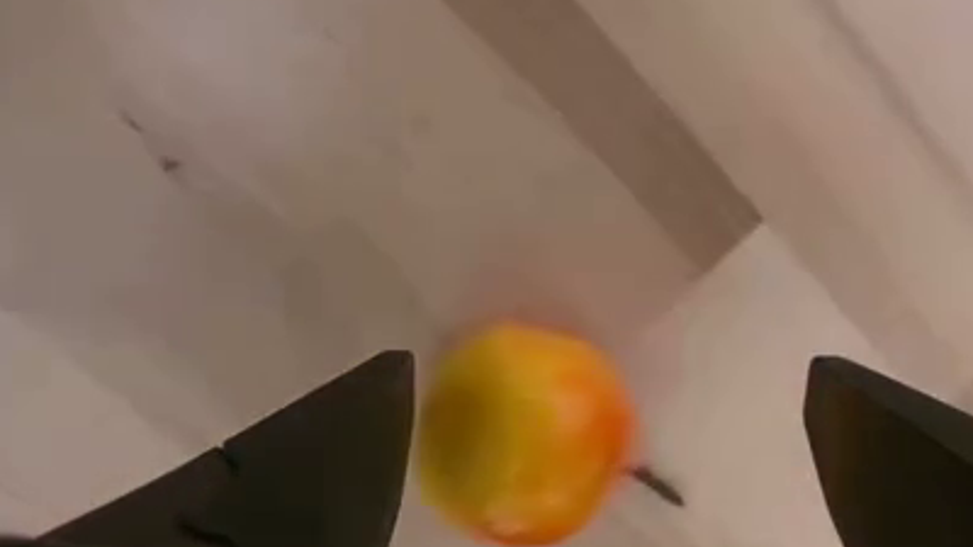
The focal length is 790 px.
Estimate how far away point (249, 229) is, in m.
0.117
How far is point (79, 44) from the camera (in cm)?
10.8
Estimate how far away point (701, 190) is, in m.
0.122
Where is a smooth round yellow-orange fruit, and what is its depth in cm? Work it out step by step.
Pixel: (526, 412)
Opposite edges: (498, 543), (551, 331)
Span in pixels = sqrt((551 - 498)^2 + (543 - 331)^2) = 219 px
Real span: about 3.2 cm
Distance = focal length * real span / span in pixels = 790 * 3.2 / 219 = 11.5 cm
